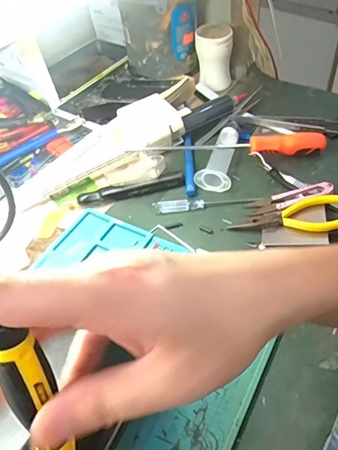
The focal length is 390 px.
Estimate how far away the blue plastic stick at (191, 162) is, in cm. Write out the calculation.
Edge pixels: (186, 135), (191, 197)
Actual span across the line of sight ≈ 7.8 cm
Span in the image = sqrt((191 - 186)^2 + (197 - 135)^2) = 62 px
Depth = focal length * actual span / span in the image = 390 * 7.8 / 62 = 49.1 cm
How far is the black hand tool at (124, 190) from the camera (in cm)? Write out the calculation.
Edge pixels: (77, 201), (184, 178)
Actual span across the line of sight ≈ 12.8 cm
Span in the image = sqrt((184 - 77)^2 + (201 - 178)^2) = 109 px
Depth = focal length * actual span / span in the image = 390 * 12.8 / 109 = 45.8 cm
